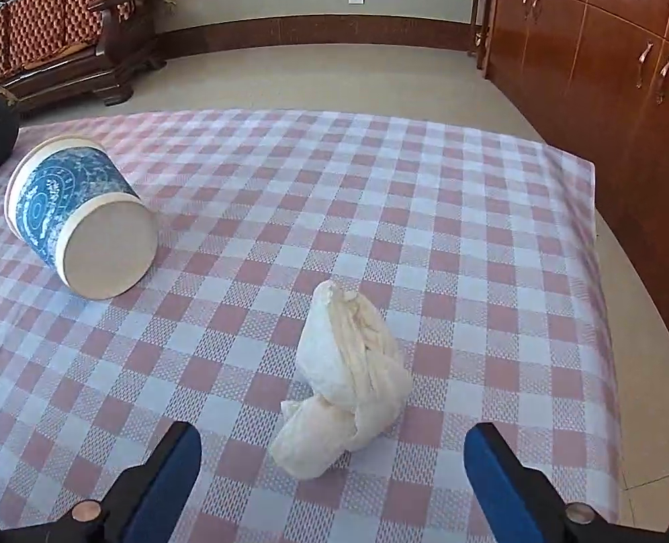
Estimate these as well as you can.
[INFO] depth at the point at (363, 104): 150.2 centimetres
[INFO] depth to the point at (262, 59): 200.9 centimetres
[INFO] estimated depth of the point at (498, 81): 166.1 centimetres
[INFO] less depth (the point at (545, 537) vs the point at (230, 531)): the point at (545, 537)
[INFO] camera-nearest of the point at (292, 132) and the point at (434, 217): the point at (434, 217)
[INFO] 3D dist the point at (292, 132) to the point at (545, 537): 29.7 centimetres
